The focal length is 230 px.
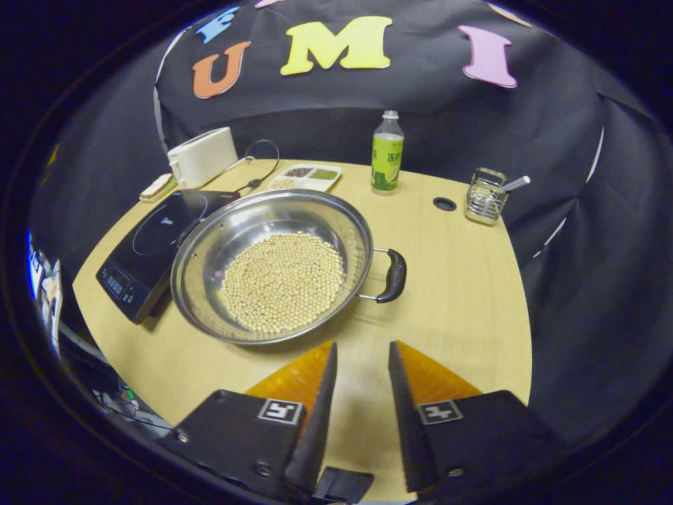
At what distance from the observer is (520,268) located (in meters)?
0.759

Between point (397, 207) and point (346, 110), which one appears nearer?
point (397, 207)

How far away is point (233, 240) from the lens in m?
0.352

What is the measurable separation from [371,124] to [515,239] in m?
0.725

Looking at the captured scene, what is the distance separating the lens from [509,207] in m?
0.603

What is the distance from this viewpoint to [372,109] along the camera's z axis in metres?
0.541

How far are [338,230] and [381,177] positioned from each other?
211 mm

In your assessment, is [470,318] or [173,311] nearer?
[470,318]

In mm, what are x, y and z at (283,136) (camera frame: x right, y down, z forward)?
(-199, -464, 684)

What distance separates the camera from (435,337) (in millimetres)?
245

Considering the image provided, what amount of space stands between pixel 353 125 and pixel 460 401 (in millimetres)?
750

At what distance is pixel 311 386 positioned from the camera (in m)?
0.088

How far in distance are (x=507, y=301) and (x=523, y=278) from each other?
72.2 centimetres

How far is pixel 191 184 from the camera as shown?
1.829 feet

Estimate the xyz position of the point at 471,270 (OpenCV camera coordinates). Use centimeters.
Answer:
(21.9, 3.2, 31.7)

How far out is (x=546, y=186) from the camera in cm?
47.3

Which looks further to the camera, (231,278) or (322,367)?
(231,278)
